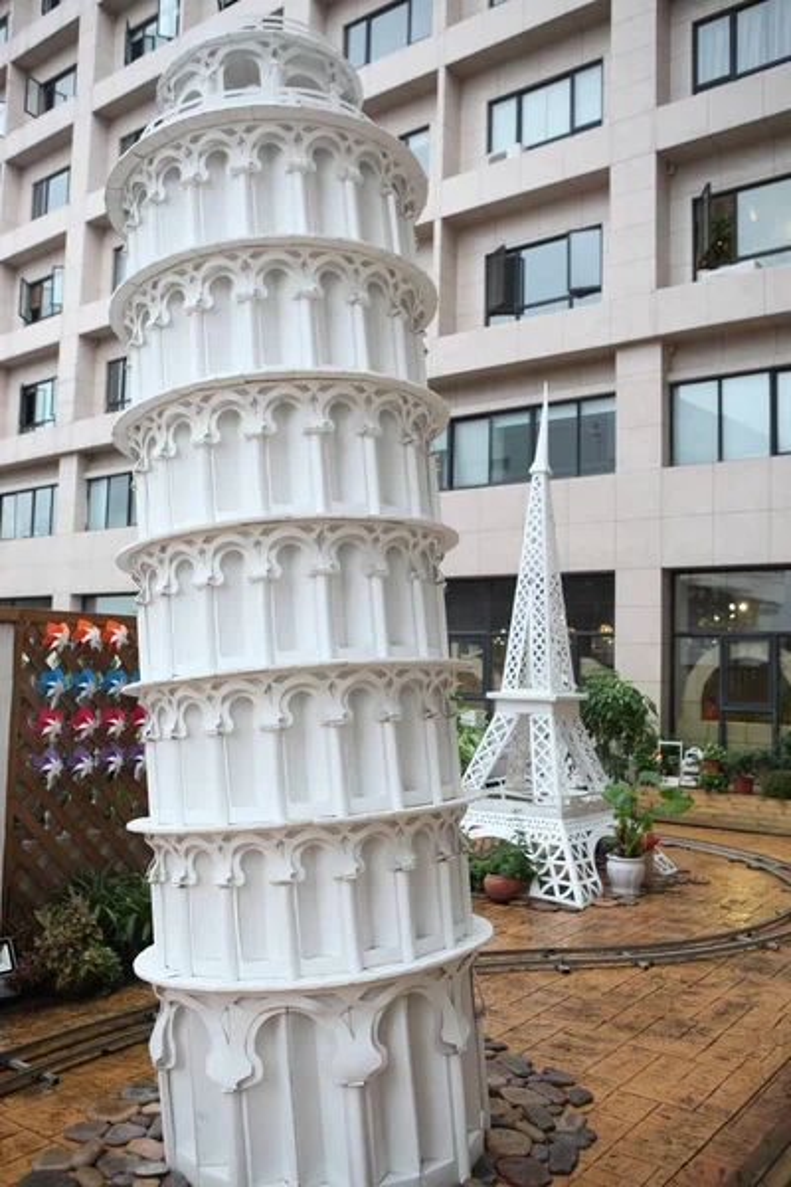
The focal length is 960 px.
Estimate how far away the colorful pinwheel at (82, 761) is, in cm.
737.7
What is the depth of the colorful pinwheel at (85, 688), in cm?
750.0
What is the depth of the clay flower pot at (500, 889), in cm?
941.4
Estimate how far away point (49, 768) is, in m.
7.102
